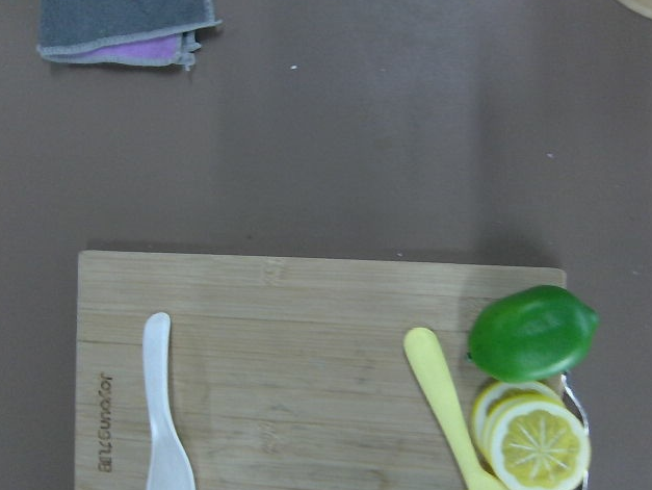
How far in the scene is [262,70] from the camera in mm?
341

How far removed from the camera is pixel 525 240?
0.317 m

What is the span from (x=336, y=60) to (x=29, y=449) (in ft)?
1.207

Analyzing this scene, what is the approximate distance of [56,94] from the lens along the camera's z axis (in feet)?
1.191

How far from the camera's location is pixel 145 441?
33.5 centimetres

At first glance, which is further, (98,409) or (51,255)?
(51,255)

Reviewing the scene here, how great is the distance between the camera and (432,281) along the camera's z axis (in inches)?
12.21

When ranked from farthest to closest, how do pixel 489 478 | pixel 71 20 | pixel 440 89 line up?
pixel 71 20 → pixel 440 89 → pixel 489 478

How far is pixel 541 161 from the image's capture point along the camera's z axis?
316 mm

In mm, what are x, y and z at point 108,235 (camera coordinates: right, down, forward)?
(-161, -7, 358)

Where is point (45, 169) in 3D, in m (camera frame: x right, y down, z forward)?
(-0.213, -0.058, 0.365)

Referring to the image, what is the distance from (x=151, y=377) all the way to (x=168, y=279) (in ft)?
0.222

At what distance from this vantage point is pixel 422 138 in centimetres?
32.6

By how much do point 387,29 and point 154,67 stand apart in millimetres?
170

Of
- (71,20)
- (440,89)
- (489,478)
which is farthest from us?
(71,20)

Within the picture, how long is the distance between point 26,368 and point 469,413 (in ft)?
1.066

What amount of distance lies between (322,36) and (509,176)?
16.0cm

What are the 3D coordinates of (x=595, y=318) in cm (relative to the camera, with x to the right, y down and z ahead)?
(15.0, 4.1, 26.7)

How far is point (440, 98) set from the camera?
325 millimetres

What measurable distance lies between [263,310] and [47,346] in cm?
17.6

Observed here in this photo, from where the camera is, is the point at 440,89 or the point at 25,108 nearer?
the point at 440,89

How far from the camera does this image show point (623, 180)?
1.015 feet

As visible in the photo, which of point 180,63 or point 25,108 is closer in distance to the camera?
point 180,63
